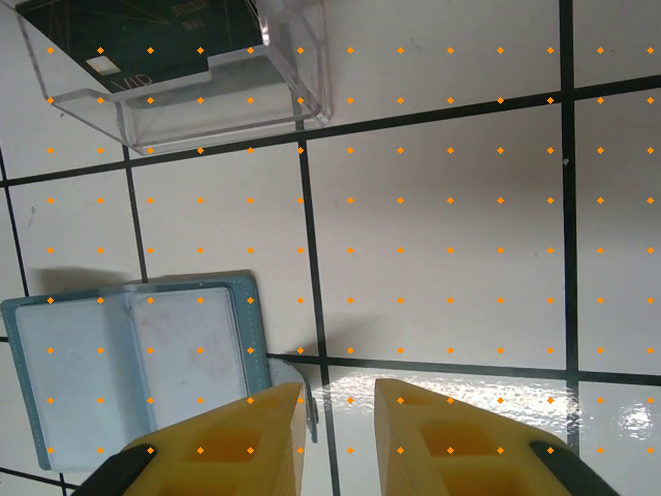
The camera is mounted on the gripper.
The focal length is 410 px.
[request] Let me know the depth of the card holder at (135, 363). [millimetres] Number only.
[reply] 221
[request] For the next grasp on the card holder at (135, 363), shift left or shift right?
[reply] left
